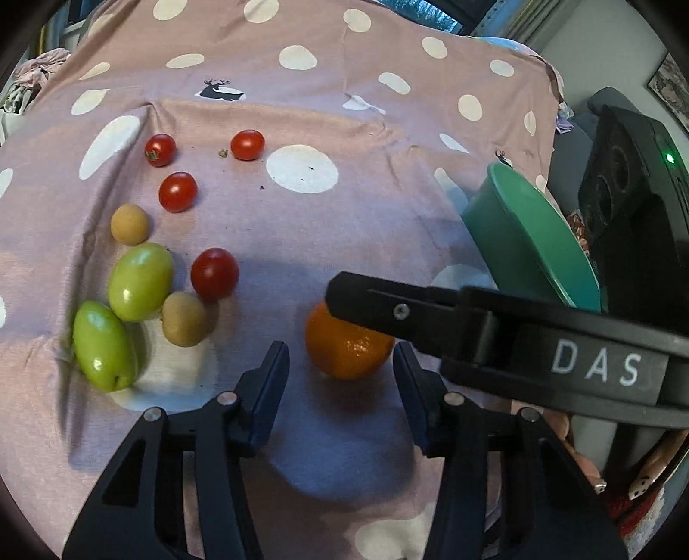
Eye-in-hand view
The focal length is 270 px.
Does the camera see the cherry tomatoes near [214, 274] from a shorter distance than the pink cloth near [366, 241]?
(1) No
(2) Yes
(2)
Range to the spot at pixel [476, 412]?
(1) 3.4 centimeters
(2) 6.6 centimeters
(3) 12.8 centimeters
(2)
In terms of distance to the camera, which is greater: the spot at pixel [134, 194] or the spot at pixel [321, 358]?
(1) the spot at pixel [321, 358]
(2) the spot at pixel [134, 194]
(2)
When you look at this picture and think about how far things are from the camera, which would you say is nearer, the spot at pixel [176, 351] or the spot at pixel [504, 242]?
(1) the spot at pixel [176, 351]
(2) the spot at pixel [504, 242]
(1)
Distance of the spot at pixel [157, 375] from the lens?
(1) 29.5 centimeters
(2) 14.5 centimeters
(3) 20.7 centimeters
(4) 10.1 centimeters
(4)
